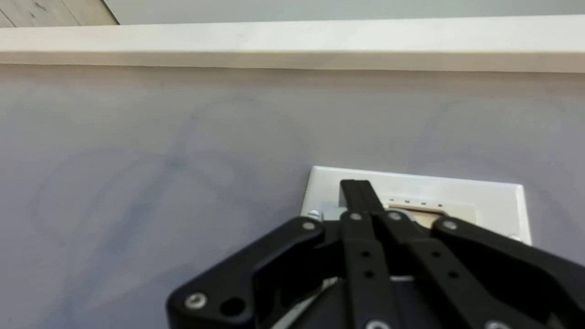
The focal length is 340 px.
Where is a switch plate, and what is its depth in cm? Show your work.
Pixel: (439, 185)
Edges: (306, 188), (527, 214)
Apparent size = √((527 − 306)² + (214 − 188)²) = 223 px
True size ≈ 11.0 cm
Depth = focal length × true size / apparent size = 340 × 11.0 / 223 = 16.8 cm
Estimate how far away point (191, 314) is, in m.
0.081
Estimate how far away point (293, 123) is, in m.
0.222
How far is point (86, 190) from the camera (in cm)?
21.7
